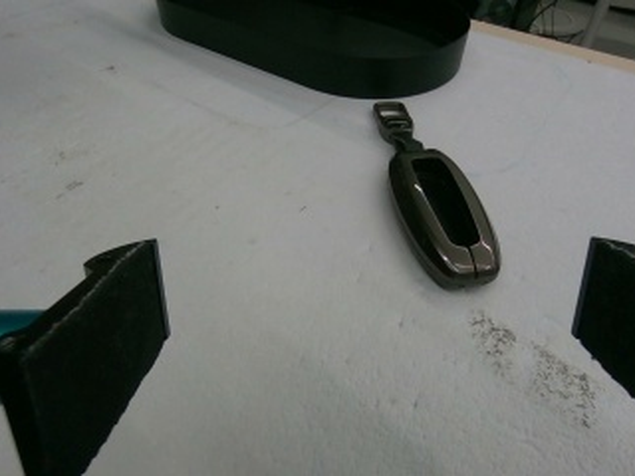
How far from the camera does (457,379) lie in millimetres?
157

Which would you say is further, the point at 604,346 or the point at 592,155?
the point at 592,155

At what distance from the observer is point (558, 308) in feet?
0.583

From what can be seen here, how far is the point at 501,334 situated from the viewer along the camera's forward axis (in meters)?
0.169

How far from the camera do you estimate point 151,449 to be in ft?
0.461

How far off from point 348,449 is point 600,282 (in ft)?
0.308

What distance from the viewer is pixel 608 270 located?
0.083m

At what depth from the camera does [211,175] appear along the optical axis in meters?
0.240

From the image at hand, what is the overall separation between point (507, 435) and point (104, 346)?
0.430ft

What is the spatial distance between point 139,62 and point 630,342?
365mm

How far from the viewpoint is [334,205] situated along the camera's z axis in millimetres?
223

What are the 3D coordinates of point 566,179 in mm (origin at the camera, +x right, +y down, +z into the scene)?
(139, -33, 238)

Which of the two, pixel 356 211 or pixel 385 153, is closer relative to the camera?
pixel 356 211

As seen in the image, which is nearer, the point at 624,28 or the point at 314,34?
the point at 314,34

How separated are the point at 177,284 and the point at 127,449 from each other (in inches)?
2.66

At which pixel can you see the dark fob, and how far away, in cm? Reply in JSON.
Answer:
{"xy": [445, 215], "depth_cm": 19.5}

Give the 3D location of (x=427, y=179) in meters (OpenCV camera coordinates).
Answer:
(0.055, -0.029, 0.213)

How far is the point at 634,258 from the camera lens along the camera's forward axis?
7.7 centimetres
